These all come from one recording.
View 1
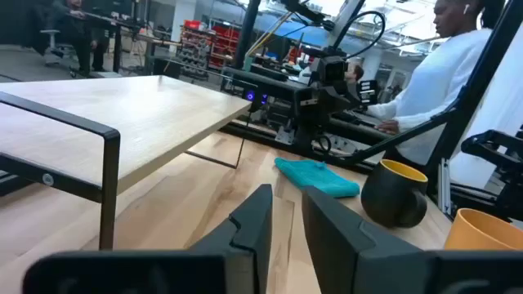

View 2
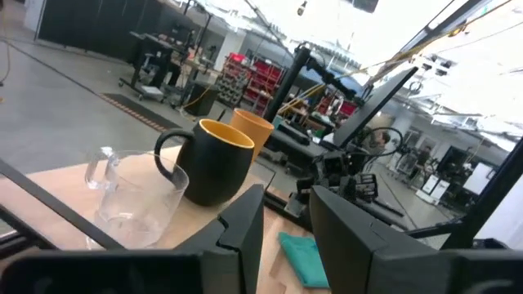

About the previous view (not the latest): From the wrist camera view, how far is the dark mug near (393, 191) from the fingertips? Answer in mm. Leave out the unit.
432
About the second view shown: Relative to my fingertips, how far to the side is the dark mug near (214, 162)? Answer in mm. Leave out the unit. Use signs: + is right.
-76
